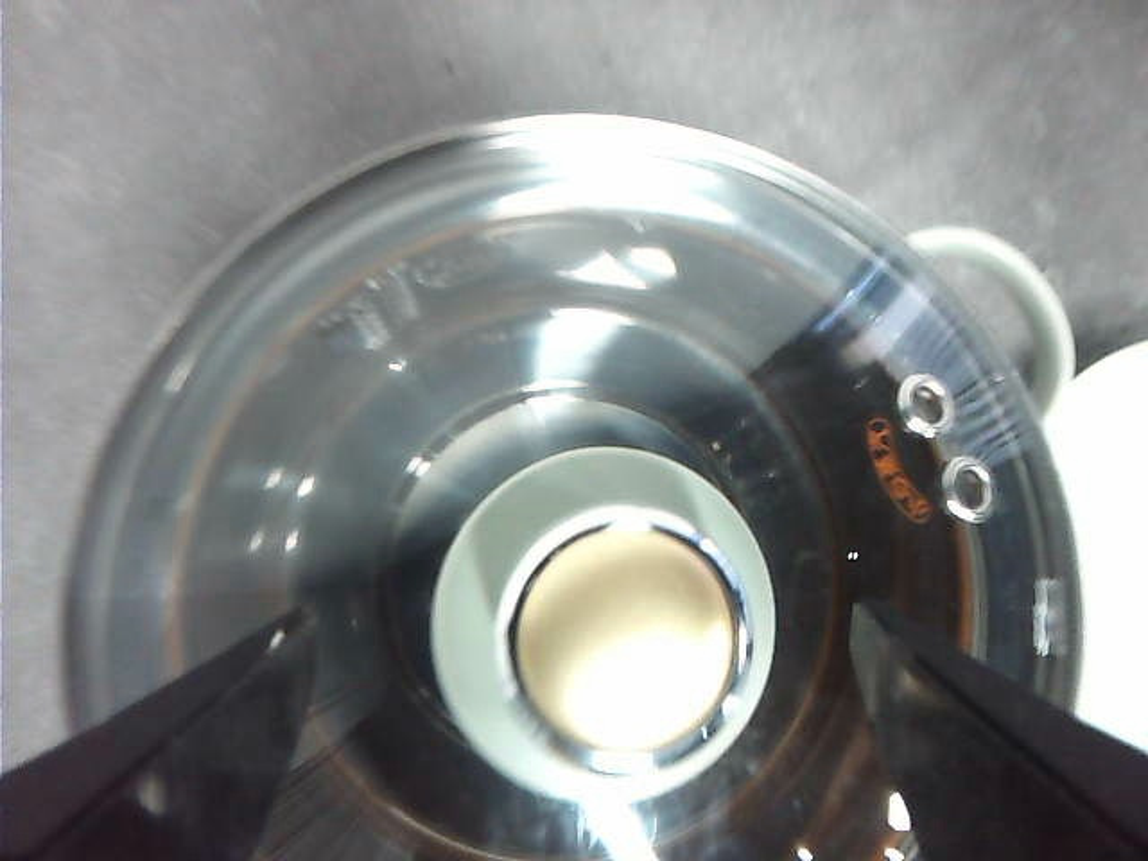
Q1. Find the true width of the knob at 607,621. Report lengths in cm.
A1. about 4.0 cm

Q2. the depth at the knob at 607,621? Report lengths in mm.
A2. about 142 mm

